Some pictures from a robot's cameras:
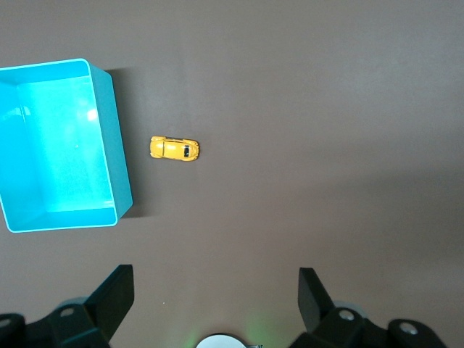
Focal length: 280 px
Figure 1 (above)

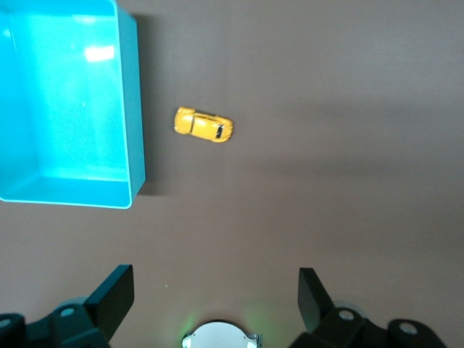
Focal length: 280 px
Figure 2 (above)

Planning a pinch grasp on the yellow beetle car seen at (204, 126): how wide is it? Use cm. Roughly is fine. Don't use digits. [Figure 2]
five centimetres
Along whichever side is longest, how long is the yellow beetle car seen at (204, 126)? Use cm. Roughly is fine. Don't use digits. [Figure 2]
eleven centimetres
